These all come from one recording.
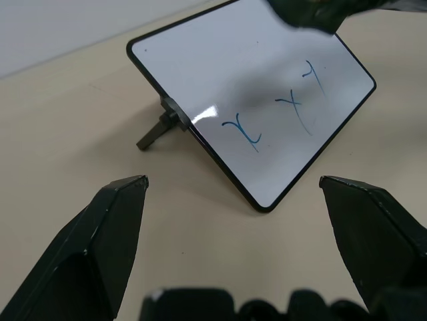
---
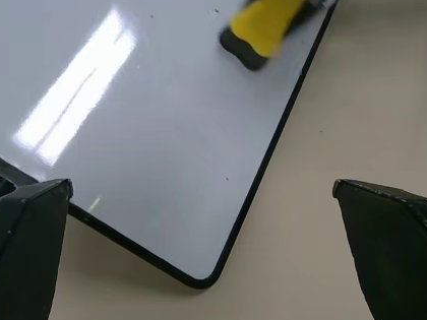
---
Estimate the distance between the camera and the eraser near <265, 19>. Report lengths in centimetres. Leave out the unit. 26.5
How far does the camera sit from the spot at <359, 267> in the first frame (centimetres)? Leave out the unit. 7.6
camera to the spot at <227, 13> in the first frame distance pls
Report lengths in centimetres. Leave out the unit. 28.7
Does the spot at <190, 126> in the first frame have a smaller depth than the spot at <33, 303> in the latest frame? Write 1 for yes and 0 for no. 0
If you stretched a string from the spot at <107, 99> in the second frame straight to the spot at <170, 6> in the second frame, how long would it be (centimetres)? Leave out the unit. 7.5
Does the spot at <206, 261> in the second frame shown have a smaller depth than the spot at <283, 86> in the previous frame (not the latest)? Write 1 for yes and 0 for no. 1
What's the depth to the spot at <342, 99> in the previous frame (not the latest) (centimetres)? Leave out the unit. 32.6
